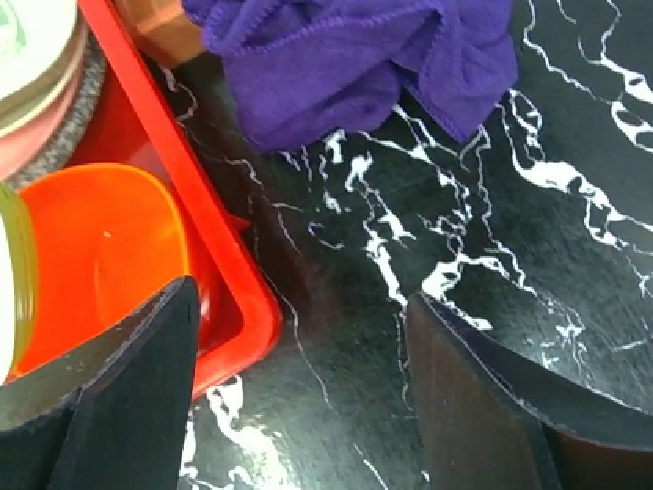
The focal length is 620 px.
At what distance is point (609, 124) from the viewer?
12.72 inches

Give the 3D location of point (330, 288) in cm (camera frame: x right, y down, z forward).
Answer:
(0.2, 2.4, 35.0)

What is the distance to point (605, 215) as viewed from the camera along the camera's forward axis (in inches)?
12.61

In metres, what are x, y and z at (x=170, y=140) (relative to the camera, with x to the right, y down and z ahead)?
(-0.076, -0.051, 0.294)

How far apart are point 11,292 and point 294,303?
6.40 inches

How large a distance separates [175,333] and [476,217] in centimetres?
24.0

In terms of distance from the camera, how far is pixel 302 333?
352 millimetres

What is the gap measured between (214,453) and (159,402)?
0.265 m

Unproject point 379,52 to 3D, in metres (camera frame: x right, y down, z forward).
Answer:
(0.024, -0.090, 0.285)

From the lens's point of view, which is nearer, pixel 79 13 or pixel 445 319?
pixel 445 319

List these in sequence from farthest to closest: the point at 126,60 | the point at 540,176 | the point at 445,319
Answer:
the point at 540,176 > the point at 126,60 > the point at 445,319

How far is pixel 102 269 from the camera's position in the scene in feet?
1.235

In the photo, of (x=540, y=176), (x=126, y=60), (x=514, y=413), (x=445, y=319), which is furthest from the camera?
(x=540, y=176)

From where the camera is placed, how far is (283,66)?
31.1 cm

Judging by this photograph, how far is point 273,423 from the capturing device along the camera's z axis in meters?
0.351

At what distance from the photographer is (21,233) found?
0.235 metres

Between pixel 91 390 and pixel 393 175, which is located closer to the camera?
pixel 91 390

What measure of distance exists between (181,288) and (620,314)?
252 millimetres

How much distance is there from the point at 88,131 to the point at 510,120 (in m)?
0.260

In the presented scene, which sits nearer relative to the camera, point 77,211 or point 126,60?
point 126,60

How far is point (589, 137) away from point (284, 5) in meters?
0.174

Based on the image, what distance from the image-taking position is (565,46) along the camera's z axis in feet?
1.087

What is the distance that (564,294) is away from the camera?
0.322 m
